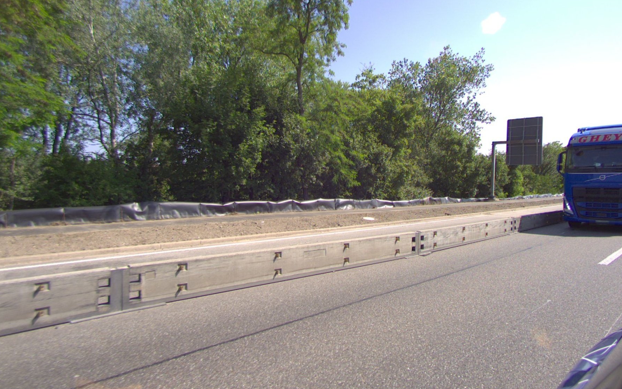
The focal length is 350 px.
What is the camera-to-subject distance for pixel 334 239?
10.0 m

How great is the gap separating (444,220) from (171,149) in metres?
12.8

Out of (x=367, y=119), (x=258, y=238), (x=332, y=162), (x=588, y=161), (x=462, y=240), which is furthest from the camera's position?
(x=367, y=119)

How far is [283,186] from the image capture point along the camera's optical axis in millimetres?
18888

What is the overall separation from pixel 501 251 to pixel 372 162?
14.0 meters

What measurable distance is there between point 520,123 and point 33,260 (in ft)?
122

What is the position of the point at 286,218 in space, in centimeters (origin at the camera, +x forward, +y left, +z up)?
(1284, 90, -85)

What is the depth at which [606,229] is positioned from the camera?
12.7 meters

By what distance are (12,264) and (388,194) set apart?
24042mm

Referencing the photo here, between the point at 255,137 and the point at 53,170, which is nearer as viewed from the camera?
the point at 53,170

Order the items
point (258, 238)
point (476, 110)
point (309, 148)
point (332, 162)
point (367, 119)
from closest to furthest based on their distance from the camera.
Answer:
point (258, 238), point (309, 148), point (332, 162), point (367, 119), point (476, 110)

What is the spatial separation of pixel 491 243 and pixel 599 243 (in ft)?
9.61

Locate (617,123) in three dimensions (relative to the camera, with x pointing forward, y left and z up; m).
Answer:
(12.93, -11.54, 2.57)

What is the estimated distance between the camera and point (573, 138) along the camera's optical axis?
13005 mm

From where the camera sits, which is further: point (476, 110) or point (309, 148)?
point (476, 110)

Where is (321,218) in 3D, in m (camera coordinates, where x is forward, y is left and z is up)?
(13.46, -0.42, -0.91)

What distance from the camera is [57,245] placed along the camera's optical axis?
7.76m

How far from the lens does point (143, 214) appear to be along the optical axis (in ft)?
43.0

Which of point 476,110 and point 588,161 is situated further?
point 476,110

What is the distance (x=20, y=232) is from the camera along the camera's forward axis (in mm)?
8899

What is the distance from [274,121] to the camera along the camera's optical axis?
59.7ft

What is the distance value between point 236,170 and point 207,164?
154 cm

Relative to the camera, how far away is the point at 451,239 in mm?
8803
